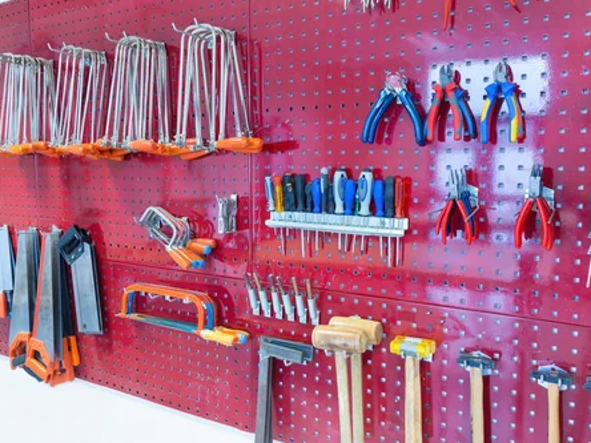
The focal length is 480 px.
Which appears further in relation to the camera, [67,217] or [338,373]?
[67,217]

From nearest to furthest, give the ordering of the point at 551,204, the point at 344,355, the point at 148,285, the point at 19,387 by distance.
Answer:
the point at 551,204 → the point at 344,355 → the point at 148,285 → the point at 19,387

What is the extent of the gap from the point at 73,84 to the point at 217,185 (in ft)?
2.68

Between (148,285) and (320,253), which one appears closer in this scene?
(320,253)

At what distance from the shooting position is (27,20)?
6.74 ft

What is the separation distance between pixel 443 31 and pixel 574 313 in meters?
0.78

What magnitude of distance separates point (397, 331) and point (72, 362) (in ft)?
4.82

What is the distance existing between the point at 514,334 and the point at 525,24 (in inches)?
30.4

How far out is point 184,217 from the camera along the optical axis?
1.70m

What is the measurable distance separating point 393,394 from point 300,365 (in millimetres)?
309

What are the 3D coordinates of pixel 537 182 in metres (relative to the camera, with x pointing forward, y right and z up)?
(1.11, 0.56, 0.09)

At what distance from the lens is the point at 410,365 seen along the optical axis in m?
1.32

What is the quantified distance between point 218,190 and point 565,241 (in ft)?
3.40

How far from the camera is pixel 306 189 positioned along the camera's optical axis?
1415 mm

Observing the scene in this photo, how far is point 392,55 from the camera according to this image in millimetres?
1315

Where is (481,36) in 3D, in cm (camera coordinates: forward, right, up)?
(120, 47, 47)

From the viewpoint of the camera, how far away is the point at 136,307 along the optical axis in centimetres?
190

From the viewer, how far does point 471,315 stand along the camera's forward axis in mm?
1289

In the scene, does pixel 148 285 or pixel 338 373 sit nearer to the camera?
pixel 338 373

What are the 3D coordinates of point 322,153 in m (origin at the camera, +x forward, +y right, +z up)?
(1.44, 0.08, 0.20)

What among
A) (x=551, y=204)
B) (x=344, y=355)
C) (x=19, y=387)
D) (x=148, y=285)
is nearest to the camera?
(x=551, y=204)

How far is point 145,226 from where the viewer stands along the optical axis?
5.78 ft

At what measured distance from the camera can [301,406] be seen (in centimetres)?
158
